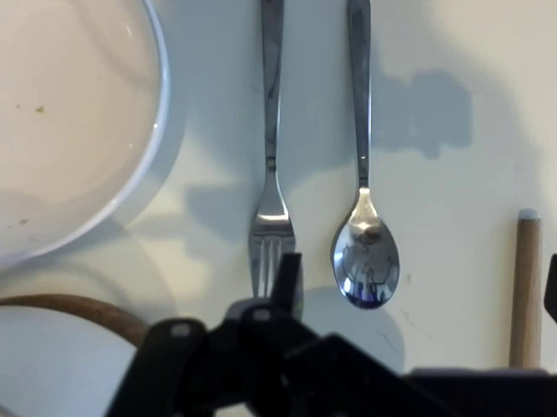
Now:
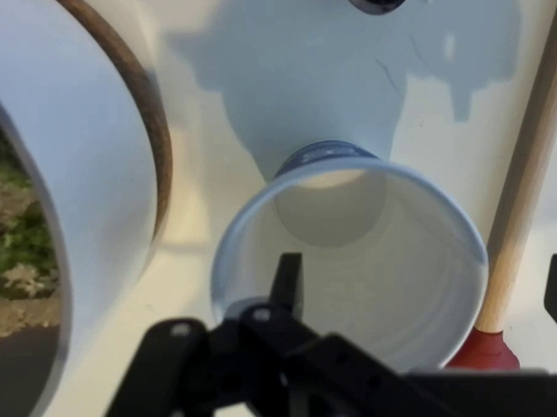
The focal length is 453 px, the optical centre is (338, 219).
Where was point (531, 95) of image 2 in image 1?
[506, 338]
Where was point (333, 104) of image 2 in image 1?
hidden
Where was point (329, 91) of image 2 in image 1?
hidden
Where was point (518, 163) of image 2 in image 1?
hidden
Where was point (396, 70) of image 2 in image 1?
[390, 335]
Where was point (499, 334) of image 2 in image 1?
out of view
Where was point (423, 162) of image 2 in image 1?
hidden
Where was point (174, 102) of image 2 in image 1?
hidden
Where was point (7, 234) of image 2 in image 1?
out of view
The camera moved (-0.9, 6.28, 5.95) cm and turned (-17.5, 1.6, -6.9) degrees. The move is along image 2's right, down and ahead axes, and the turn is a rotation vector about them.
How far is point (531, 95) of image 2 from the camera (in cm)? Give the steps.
Match in image 1: (506, 338)
Lens distortion: small
With the camera's turn undone = (506, 338) rotated by (17.5, -1.6, 6.9) degrees = (479, 214)
Shift in y = 214 − 95 = 119 px
Pixels from centre = 214 − 219 = -5 px
Depth = (focal length × move down − pixels from centre × move ahead) / shift = (453 × 6.28 − (-5) × 5.95) / 119 = (2844.84 − (-29.75)) / 119 = 2874.59 / 119 = 24.2 cm
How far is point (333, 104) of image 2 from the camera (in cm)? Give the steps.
Match in image 1: hidden, so can't triangulate
Estimated depth ≈ 23.5 cm
